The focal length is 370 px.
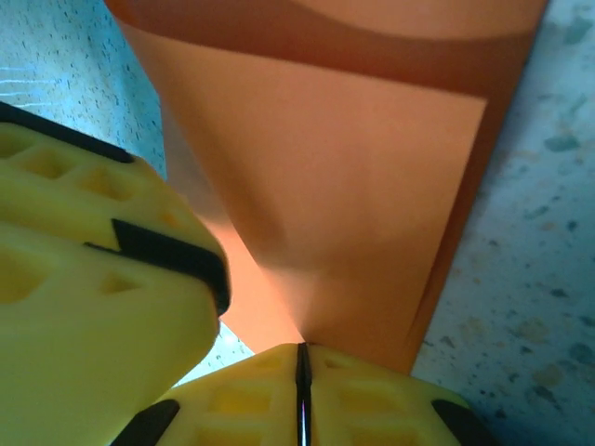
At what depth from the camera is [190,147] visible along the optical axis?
10.4cm

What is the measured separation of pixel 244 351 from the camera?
0.123 metres

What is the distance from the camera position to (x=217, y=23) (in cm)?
7.4

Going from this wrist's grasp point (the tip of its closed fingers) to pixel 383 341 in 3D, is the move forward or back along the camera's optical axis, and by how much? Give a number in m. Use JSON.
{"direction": "back", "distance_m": 0.021}

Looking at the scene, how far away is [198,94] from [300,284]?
0.049 m

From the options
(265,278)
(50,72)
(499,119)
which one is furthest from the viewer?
(50,72)

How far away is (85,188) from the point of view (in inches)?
2.81

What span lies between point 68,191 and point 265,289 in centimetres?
5.2

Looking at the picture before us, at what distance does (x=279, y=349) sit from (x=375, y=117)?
55mm

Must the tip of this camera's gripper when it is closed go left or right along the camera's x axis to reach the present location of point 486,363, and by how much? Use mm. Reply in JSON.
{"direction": "right", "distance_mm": 29}

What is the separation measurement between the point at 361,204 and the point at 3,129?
0.076m

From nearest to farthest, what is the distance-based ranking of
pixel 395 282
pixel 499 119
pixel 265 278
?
1. pixel 499 119
2. pixel 395 282
3. pixel 265 278

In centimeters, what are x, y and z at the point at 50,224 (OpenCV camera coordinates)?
(-4.5, 0.0, 6.6)

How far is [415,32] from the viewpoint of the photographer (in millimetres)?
48

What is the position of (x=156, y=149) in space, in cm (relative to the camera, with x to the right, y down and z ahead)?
(-4.8, -2.6, 12.3)

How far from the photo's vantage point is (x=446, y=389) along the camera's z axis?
0.065 m

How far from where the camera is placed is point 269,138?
0.073 meters

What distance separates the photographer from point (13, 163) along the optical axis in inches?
2.66

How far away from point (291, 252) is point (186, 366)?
3.2cm

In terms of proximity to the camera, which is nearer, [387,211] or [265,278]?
[387,211]

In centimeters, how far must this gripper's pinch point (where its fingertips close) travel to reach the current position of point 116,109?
11.5

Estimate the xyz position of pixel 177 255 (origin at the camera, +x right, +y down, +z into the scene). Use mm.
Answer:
(-22, 5, 67)

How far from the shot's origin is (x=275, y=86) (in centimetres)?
6.7

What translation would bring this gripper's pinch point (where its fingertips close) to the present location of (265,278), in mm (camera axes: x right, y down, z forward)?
(-10, -21, 3)

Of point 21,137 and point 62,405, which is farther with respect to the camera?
point 21,137

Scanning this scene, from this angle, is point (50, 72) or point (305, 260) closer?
point (305, 260)

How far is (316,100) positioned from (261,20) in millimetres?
19
